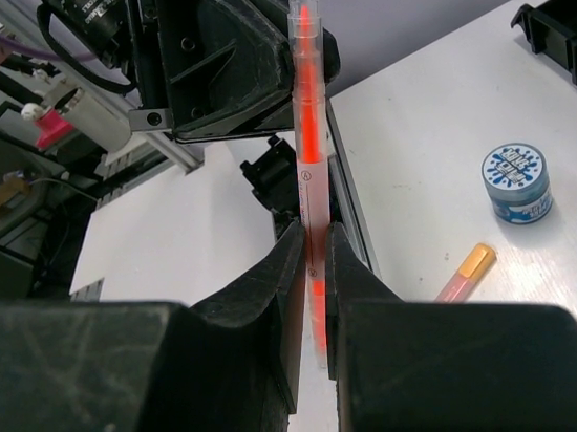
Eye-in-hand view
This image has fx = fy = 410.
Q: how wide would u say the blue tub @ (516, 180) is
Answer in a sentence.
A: The width across the blue tub @ (516, 180) works out to 6 centimetres.
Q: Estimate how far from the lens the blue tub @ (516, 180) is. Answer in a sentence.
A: The z-distance from the camera to the blue tub @ (516, 180) is 42 centimetres.
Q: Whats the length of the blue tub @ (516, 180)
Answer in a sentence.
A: Measured along its longest side, the blue tub @ (516, 180) is about 9 centimetres.
